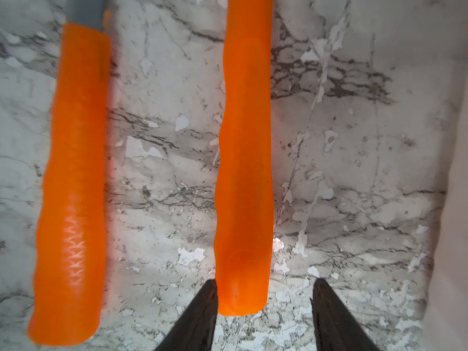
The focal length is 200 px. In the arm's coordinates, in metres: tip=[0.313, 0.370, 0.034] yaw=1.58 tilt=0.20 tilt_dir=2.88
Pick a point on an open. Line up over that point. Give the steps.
Open: at (72, 186)
Where the gripper would land: (261, 291)
Gap right in the image: about -0.082 m
Gap up in the image: about 0.048 m
Image right, in the arm's axes = (cos(yaw), sin(yaw)) = (cos(1.58), sin(1.58)) = (-0.009, 1.000)
Image up, in the arm's axes = (-sin(yaw), cos(yaw)) = (-1.000, -0.009)
Move = gap right * image right + gap up * image up = -0.082 * (-0.009, 1.000) + 0.048 * (-1.000, -0.009) = (-0.047, -0.082) m
Target = tip + move = (0.313, 0.370) + (-0.047, -0.082) = (0.266, 0.288) m
Distance to move = sqrt((-0.047)^2 + (-0.082)^2) = 0.095 m
Lined up before the move (within 0.02 m)? 0.095 >= 0.02, so no
